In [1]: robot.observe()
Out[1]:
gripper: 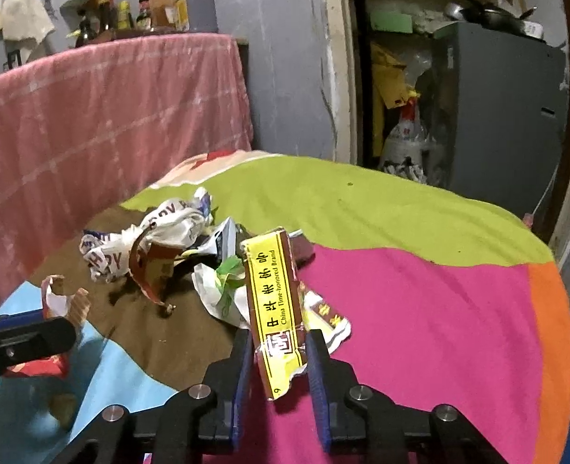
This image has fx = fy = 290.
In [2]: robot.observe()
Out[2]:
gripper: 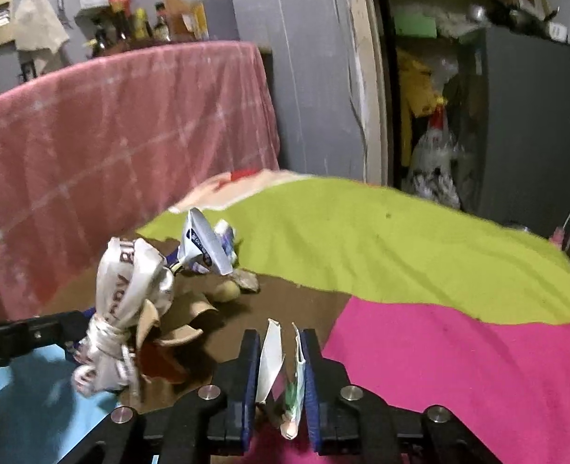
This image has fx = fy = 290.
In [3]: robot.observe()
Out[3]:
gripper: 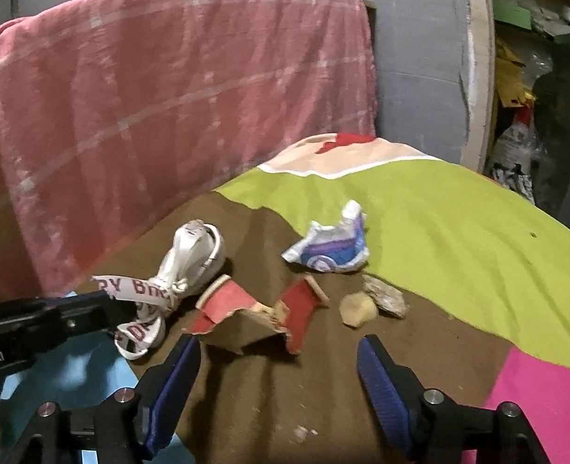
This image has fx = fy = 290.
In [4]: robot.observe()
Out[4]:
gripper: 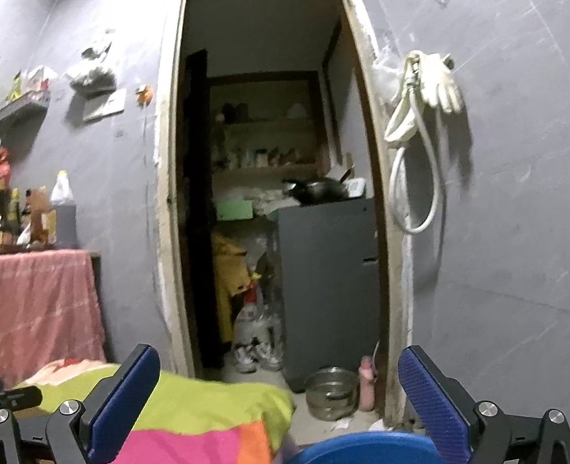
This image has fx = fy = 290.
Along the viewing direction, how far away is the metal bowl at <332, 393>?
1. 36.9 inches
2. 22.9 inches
1. 36.9 inches

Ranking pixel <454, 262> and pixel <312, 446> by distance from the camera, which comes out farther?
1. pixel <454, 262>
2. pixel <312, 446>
1. pixel <454, 262>

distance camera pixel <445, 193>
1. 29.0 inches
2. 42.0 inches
1. 29.0 inches

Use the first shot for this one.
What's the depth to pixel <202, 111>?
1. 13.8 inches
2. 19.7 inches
2. 19.7 inches

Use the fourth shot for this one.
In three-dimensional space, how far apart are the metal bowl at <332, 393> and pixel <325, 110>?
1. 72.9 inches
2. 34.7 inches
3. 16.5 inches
1. 72.9 inches

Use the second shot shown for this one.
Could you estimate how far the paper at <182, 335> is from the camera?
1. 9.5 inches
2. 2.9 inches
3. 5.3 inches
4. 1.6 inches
3. 5.3 inches

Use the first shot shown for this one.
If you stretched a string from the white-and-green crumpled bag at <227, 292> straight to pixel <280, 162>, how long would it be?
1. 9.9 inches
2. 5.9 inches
1. 9.9 inches

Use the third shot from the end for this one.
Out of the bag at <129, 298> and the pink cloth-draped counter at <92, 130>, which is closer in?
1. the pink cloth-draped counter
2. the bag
2. the bag

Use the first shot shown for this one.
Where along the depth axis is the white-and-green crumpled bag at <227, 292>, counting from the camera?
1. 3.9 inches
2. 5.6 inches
2. 5.6 inches

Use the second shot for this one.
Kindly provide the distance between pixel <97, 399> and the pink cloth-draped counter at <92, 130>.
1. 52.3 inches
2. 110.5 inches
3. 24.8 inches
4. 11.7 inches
4. 11.7 inches

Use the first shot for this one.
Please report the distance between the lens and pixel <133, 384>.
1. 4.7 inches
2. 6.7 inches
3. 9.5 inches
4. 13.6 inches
1. 4.7 inches

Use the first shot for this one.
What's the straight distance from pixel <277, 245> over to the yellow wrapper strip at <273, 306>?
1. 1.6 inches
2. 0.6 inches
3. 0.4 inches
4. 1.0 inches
4. 1.0 inches

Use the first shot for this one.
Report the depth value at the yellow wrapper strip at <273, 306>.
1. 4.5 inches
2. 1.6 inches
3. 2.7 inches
1. 4.5 inches

